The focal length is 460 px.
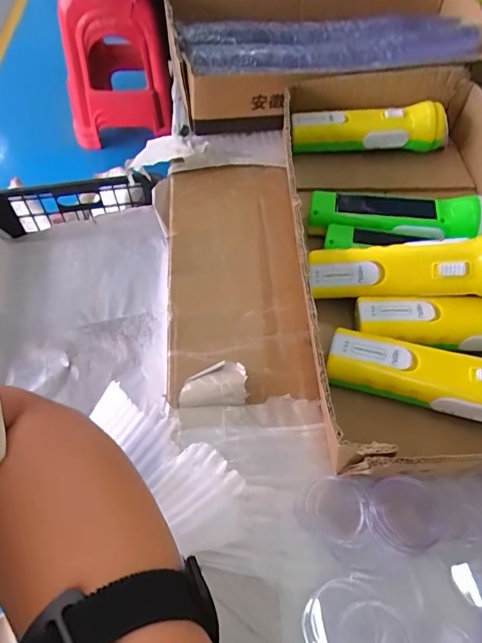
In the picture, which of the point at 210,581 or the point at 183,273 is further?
the point at 183,273

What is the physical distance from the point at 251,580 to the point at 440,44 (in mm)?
651

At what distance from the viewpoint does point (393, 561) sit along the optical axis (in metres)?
0.29

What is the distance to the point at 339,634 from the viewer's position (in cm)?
27.1

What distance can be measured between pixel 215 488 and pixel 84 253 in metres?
0.85

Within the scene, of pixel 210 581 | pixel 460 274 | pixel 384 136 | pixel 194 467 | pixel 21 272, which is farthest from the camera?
pixel 21 272

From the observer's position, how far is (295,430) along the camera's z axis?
0.34 metres

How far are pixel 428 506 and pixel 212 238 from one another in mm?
296

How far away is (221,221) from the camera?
46.5 centimetres

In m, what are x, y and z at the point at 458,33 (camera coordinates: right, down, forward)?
(0.280, -0.371, 0.597)

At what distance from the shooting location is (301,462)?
328 mm

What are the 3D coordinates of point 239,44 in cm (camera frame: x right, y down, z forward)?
(-0.1, -32.9, 55.0)

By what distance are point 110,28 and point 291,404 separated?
1.09 metres

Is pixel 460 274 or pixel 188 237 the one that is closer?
pixel 460 274

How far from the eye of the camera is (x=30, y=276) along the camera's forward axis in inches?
39.99

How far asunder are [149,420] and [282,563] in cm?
13.3

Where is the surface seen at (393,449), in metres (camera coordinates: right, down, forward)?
(0.088, 0.074, 0.266)

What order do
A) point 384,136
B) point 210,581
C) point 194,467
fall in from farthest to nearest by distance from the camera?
point 384,136
point 194,467
point 210,581

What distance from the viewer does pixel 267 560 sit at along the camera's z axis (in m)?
0.29

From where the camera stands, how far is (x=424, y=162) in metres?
0.51

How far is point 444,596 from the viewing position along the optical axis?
0.28 m

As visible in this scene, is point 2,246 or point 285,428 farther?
point 2,246

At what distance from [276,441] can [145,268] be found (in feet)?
2.29
